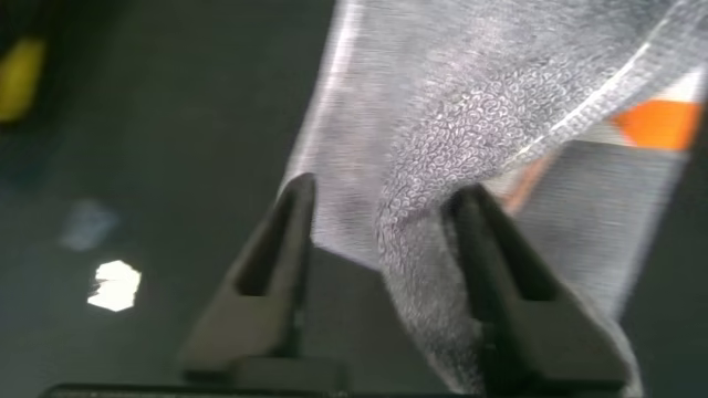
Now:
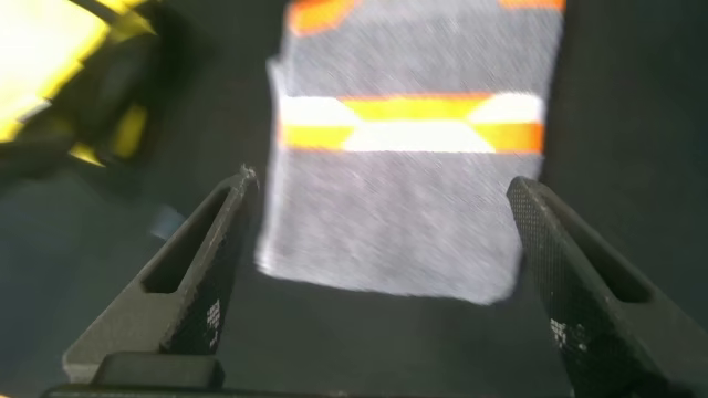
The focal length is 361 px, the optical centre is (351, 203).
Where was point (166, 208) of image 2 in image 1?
[86, 205]
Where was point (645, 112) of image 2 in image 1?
out of view
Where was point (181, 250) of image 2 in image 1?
on the gripper
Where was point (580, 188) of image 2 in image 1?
[699, 198]
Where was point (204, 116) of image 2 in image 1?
[142, 64]
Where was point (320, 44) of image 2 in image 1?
out of view
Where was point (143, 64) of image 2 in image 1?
out of view
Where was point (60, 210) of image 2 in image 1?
out of view
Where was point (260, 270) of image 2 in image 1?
hidden
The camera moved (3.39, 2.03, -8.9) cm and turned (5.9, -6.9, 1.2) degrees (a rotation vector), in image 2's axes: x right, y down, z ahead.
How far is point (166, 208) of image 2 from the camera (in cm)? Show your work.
In image 1: (86, 205)
Lens distortion: small
Corrected for the turn = (86, 205) rotated by (-5.9, 6.9, -1.2) degrees = (147, 246)
Shift in y = 246 - 208 = 38 px
Pixels from centre = 246 - 203 = 43 px
Depth = (focal length × move down - pixels from centre × move ahead) / shift = (361 × 2.03 - 43 × (-8.9)) / 38 = (732.83 - (-382.7)) / 38 = 1115.53 / 38 = 29.4 cm
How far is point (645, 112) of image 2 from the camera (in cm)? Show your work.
In image 1: out of view, so can't triangulate
Estimated depth ≈ 22.9 cm
